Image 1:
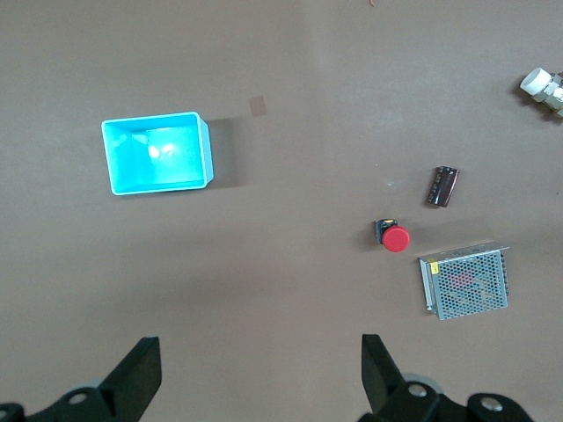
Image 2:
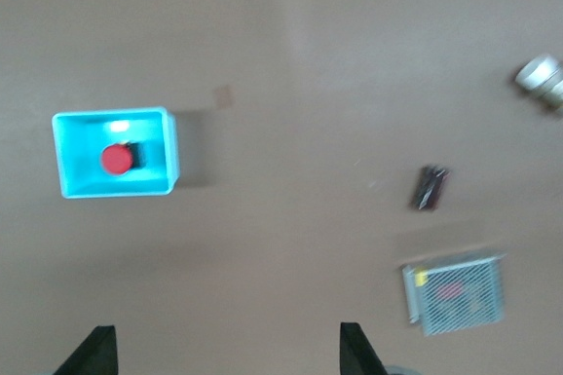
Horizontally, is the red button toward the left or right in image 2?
left
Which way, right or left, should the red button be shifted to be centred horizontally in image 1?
left
